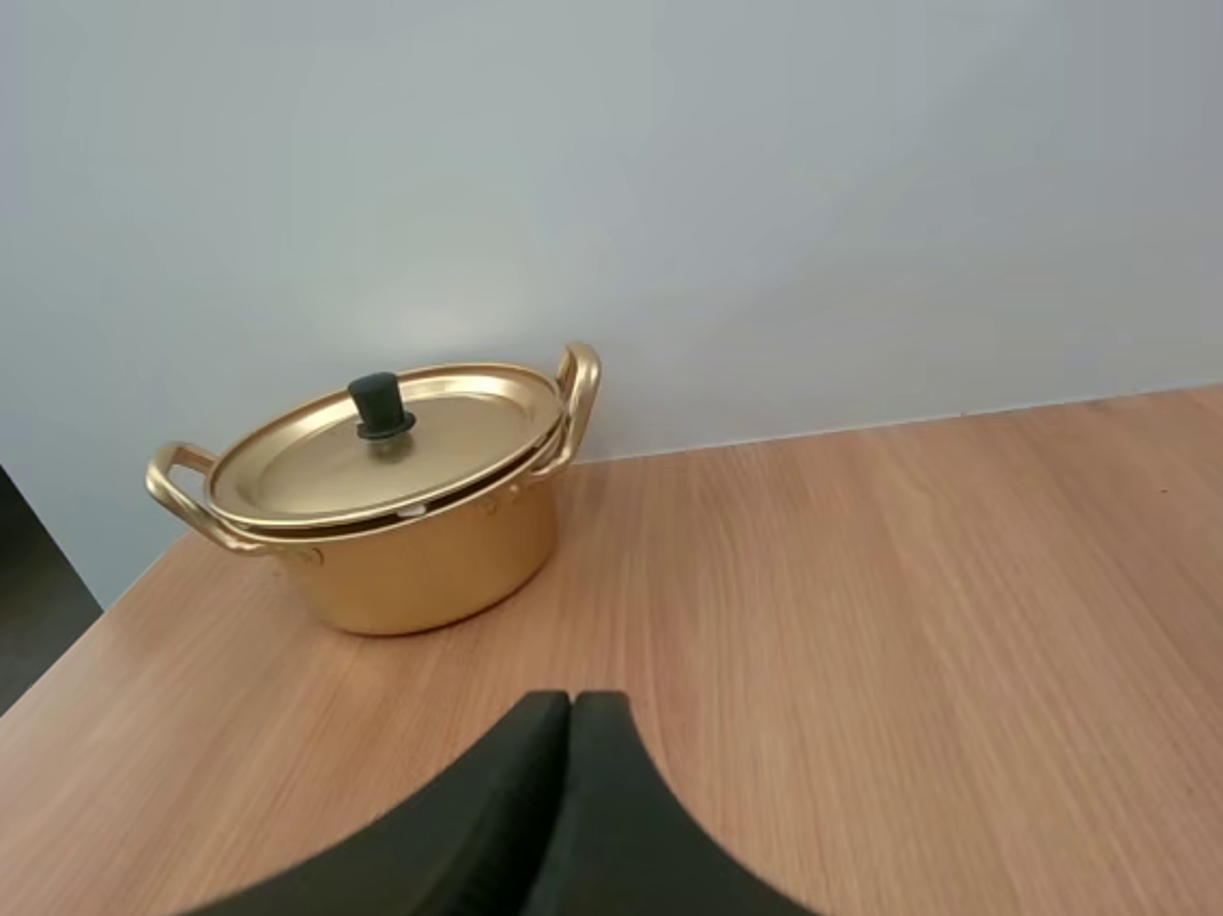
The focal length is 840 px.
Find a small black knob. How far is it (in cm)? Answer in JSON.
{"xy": [377, 396], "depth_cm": 38.5}
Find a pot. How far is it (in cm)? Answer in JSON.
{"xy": [400, 495], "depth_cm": 34.5}
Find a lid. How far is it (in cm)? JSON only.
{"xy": [400, 441], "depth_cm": 39.2}
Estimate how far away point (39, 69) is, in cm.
40.6
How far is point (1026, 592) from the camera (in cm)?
34.2
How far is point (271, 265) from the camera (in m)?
0.455
